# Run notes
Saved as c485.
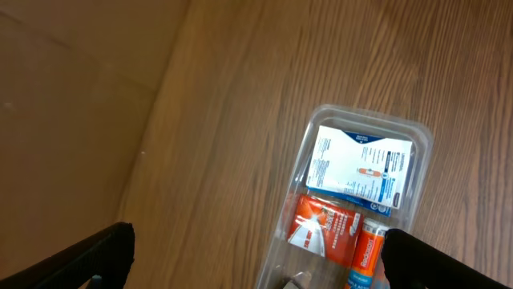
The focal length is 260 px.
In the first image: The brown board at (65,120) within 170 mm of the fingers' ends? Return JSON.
{"value": false}
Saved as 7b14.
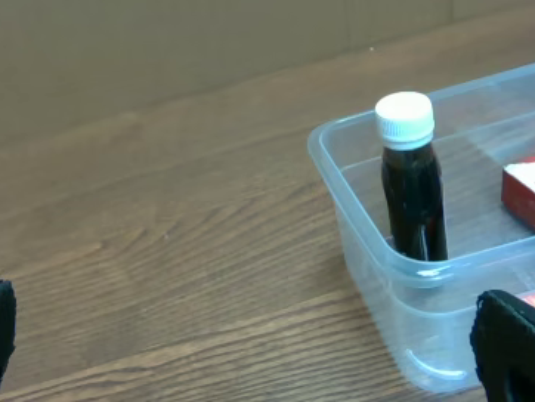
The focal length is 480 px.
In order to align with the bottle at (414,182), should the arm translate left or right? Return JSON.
{"value": "right"}
